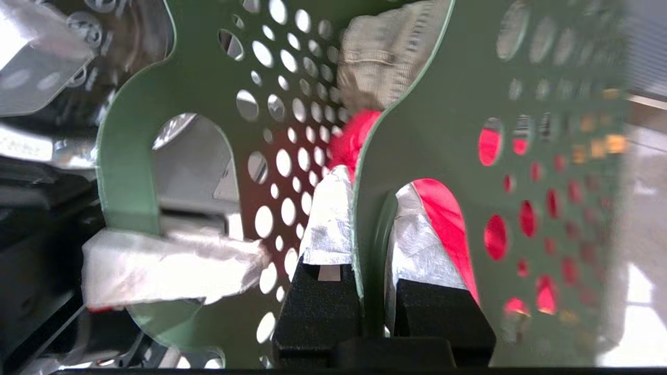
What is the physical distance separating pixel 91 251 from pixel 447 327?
5.52 inches

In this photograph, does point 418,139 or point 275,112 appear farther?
point 275,112

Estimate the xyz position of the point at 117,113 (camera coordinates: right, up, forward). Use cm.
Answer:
(-9.5, 3.3, 14.5)

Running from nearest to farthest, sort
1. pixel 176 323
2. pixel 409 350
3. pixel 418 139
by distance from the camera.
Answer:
pixel 409 350, pixel 418 139, pixel 176 323

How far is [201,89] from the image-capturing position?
0.579 ft

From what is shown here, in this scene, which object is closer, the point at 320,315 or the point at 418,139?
the point at 320,315

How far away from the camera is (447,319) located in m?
0.073

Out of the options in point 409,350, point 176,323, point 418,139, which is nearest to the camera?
point 409,350

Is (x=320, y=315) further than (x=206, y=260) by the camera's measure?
No

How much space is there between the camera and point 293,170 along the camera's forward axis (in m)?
0.237

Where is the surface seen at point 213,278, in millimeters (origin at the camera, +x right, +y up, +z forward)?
(-53, -39, 147)

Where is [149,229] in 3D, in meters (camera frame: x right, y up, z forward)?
(-0.085, -0.018, 0.153)

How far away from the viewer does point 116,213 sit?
5.71 inches

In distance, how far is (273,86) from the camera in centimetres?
21.6

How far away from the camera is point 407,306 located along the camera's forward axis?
0.249ft

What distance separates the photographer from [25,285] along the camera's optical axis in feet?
0.406

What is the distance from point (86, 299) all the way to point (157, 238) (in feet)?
0.121

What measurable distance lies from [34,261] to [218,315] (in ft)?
0.294

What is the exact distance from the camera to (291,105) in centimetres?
23.1

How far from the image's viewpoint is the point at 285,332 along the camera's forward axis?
0.230 ft

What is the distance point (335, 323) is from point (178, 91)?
0.478ft

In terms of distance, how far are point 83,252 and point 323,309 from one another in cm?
12.1
